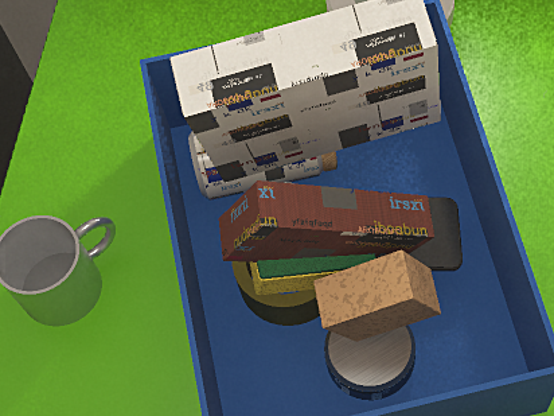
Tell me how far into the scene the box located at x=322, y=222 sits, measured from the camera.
About 83.8cm.

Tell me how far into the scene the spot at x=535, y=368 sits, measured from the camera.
About 90.3cm.

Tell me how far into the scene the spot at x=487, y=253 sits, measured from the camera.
About 99.8cm.

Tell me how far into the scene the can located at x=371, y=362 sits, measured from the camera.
About 92.2cm.

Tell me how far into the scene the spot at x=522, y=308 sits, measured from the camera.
About 90.6cm.

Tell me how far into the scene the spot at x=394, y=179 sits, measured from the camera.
About 104.9cm.

